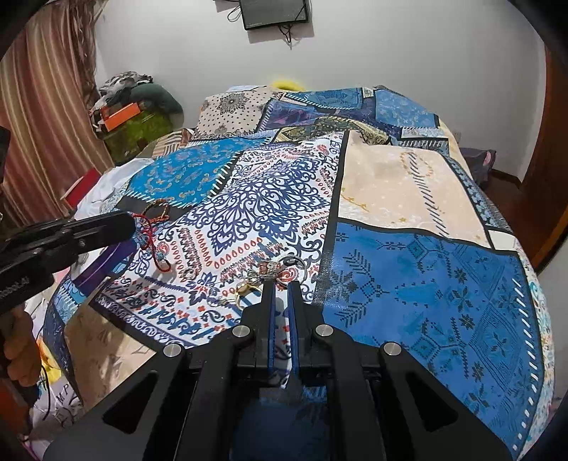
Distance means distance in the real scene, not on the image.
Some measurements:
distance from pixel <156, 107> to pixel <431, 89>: 198.1 centimetres
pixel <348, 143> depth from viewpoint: 25.0 centimetres
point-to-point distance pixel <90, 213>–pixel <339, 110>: 95.8 centimetres
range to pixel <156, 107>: 131.4 centimetres
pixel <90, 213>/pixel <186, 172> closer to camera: Pixel <186, 172>
